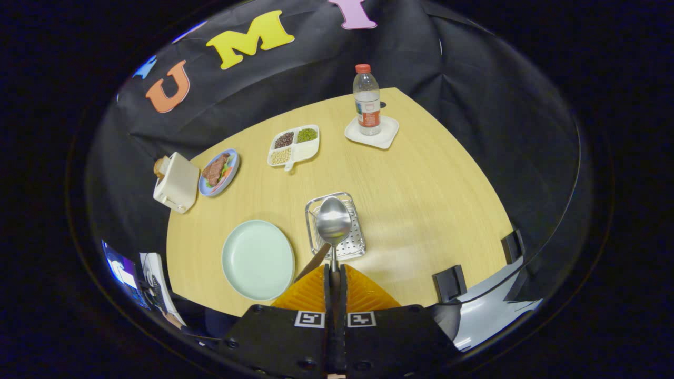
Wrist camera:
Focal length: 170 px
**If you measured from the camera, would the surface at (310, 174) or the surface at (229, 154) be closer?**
Of the surface at (310, 174) and the surface at (229, 154), the shallower in depth is the surface at (310, 174).

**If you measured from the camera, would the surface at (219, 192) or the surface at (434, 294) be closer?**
Of the surface at (219, 192) and the surface at (434, 294), the shallower in depth is the surface at (434, 294).

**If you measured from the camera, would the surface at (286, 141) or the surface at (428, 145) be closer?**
Of the surface at (286, 141) and the surface at (428, 145), the shallower in depth is the surface at (428, 145).

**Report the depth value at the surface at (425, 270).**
The range from the camera to the surface at (425, 270) is 251 mm.

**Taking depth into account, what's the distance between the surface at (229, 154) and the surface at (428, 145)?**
A straight line from the surface at (229, 154) to the surface at (428, 145) would be 649 mm long.

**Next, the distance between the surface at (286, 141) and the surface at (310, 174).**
Measured in 3D, the distance from the surface at (286, 141) to the surface at (310, 174) is 173 mm.

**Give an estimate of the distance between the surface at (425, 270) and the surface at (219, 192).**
In the real scene, the surface at (425, 270) and the surface at (219, 192) are separated by 583 mm, point to point.

